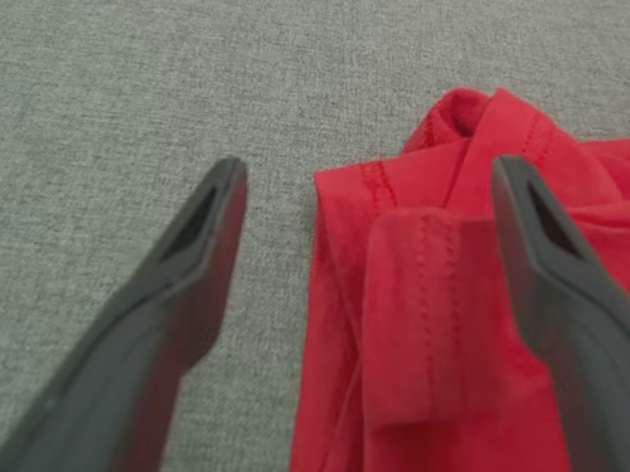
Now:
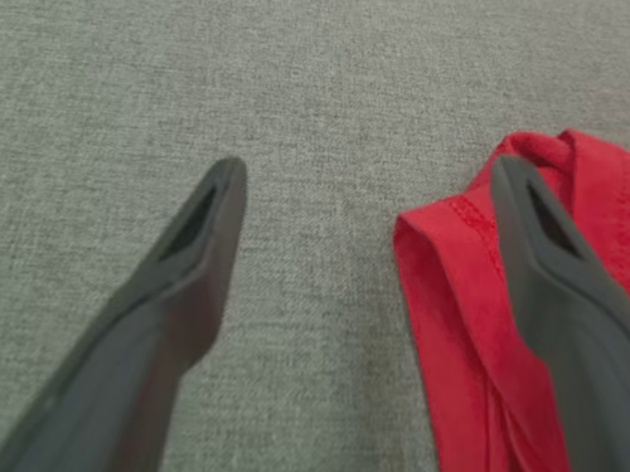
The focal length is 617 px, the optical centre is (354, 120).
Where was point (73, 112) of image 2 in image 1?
[230, 85]
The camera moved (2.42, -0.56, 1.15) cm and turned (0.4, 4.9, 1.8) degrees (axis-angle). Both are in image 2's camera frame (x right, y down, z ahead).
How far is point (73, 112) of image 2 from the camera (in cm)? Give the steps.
In image 1: (230, 85)
Lens distortion: small
With the camera's turn undone = (230, 85) rotated by (-0.4, -4.9, -1.8) degrees = (173, 93)
Disparity in x = 173 - 73 = 100 px
Pixels from centre = 173 - 354 = -181 px
Depth = (focal length * move right - pixels from centre * move ahead) / disparity = (617 * 2.42 - (-181) * 1.15) / 100 = (1493.14 - (-208.15)) / 100 = 1701.29 / 100 = 17.0 cm
